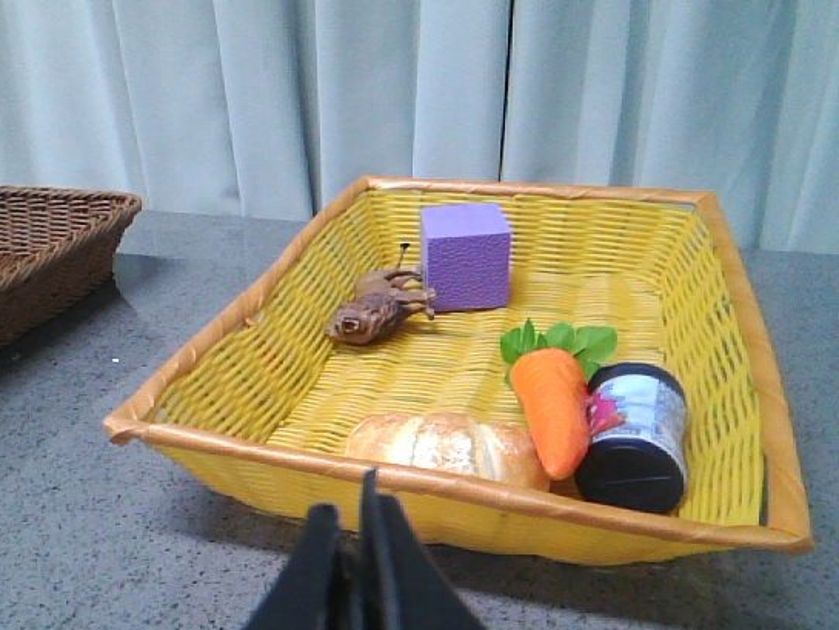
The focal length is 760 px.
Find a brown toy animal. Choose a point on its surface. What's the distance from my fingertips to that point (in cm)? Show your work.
Where the fingertips would meet: pixel (361, 560), depth ≈ 11.7 cm
Brown toy animal: pixel (382, 304), depth ≈ 52.1 cm
Ahead = object depth − fingertip depth = 52.1 − 11.7 = 40.4 cm
Right of the fingertips ≈ 2.5 cm
Down from the fingertips ≈ -6.5 cm
Total distance = √(ahead² + right² + down²) = √(40.4² + 2.5² + (-6.5)²) = 41.0 cm
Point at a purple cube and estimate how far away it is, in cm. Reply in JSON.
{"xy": [467, 234], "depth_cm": 53.5}
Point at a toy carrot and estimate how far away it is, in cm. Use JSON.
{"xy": [553, 362], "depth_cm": 40.5}
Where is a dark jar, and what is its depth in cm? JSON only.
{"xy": [635, 469], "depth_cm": 34.4}
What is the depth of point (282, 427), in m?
0.444
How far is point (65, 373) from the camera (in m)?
0.528
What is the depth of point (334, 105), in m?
0.748
